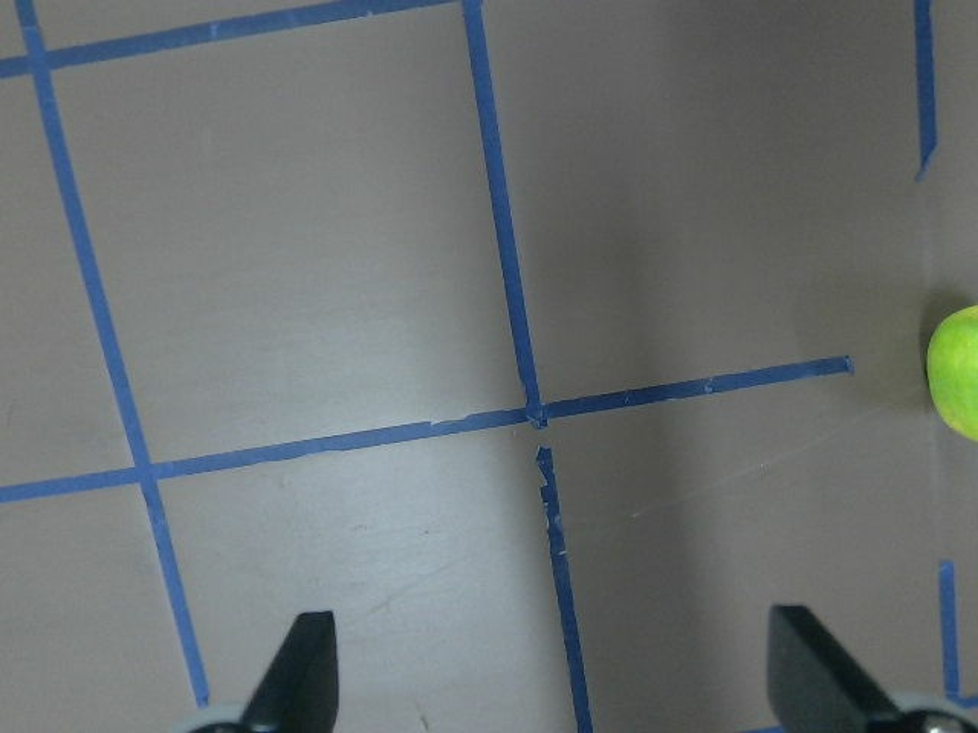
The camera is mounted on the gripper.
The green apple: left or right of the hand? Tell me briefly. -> Right!
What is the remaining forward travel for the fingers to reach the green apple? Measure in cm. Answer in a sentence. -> It's 23.3 cm.
